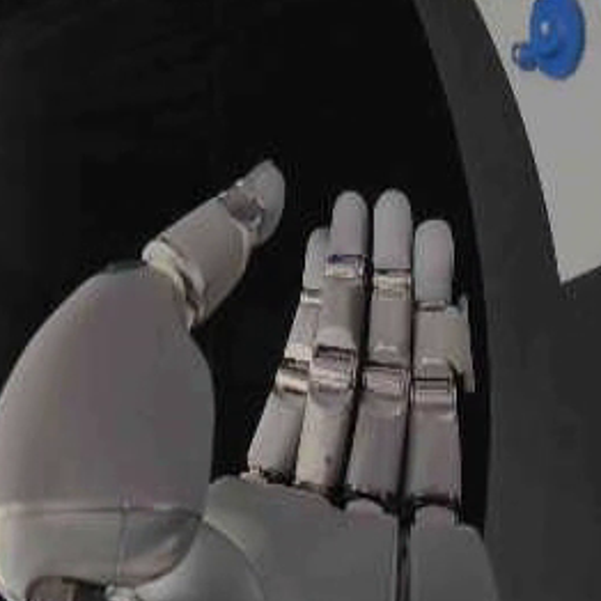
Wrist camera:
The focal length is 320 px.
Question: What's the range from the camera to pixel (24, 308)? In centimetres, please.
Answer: About 49 cm.

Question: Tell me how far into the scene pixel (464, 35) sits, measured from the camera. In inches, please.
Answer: Somewhere near 13 in.

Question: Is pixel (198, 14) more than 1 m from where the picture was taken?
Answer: No

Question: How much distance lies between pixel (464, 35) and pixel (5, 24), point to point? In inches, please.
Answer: It's about 68 in.

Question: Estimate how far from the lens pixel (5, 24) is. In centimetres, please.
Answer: About 77 cm.

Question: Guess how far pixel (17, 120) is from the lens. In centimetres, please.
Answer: Roughly 61 cm.

